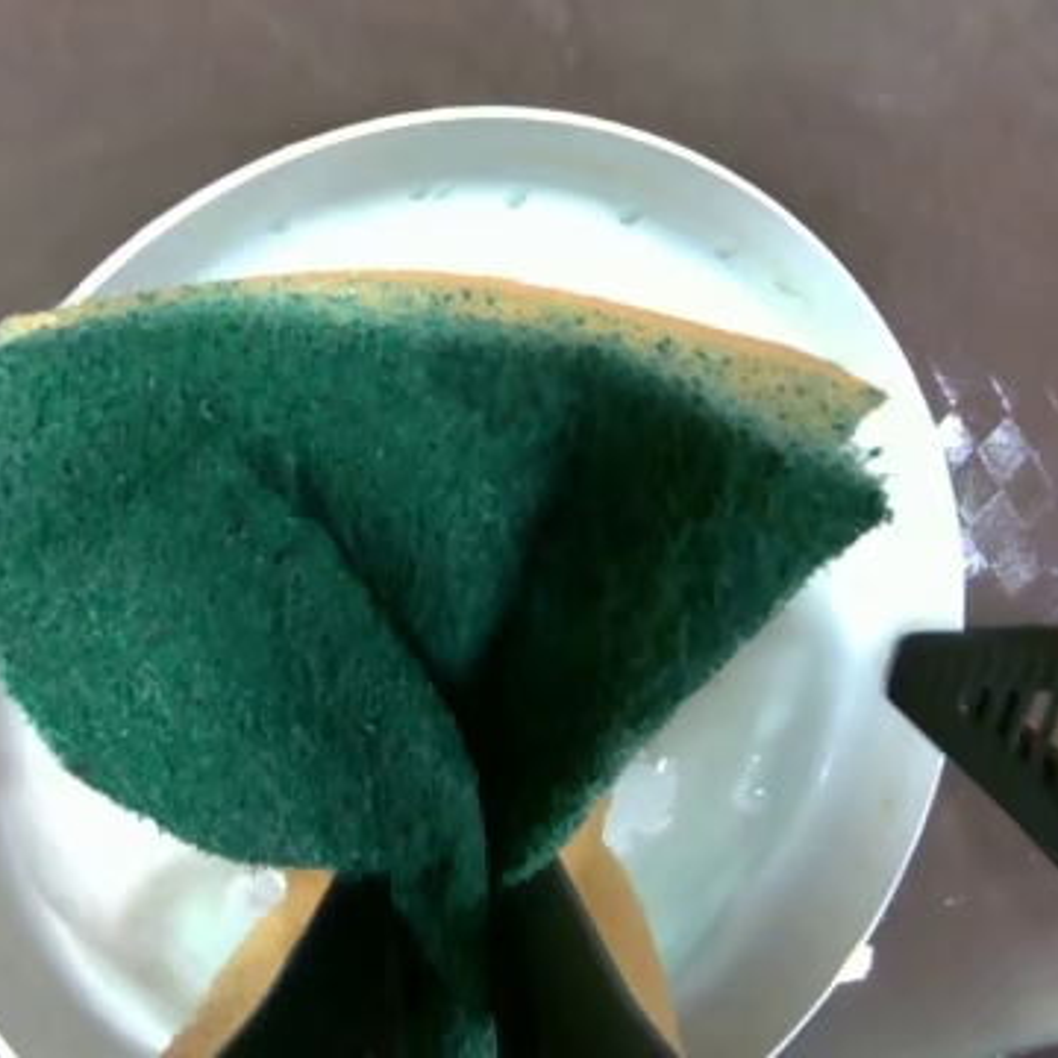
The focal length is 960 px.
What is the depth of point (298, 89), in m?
0.155
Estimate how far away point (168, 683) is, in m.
0.077
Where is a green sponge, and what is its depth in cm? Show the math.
Position in the image: (392, 515)
Edges: (85, 305), (664, 718)
Apparent size = sqrt((664 - 85)**2 + (718 - 305)**2) = 711 px
Physical size ~ 5.5 cm
Distance from the camera = focal length * physical size / apparent size = 960 * 5.5 / 711 = 7.4 cm
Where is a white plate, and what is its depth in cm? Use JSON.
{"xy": [86, 915], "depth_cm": 15.2}
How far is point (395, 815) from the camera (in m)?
0.074
